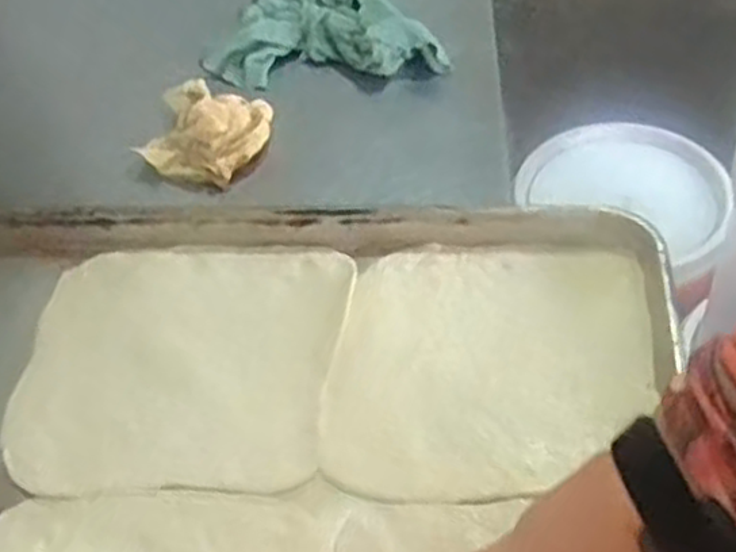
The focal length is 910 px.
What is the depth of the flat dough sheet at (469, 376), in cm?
54.5
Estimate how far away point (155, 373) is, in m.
0.56
